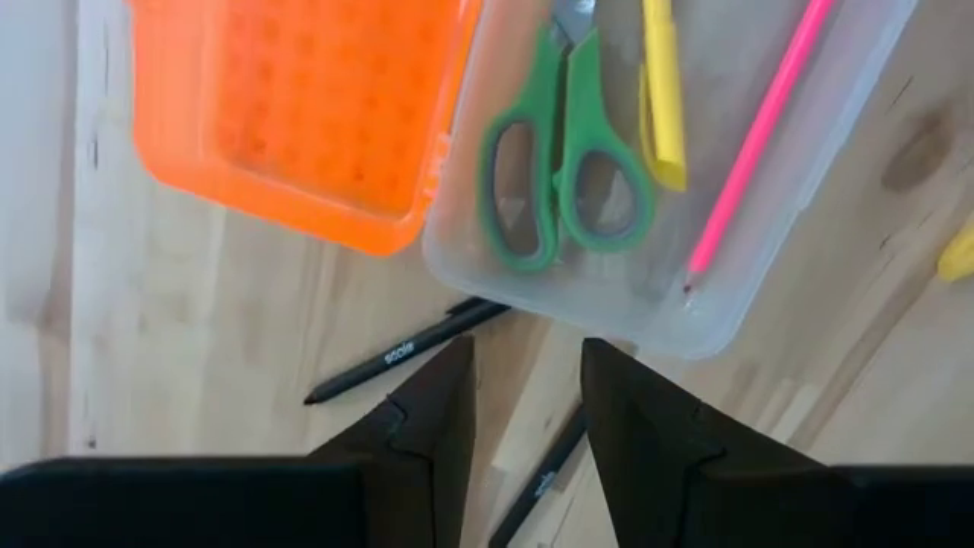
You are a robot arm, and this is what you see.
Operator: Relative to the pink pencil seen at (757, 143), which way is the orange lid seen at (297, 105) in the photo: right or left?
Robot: left
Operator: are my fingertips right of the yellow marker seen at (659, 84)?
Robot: no
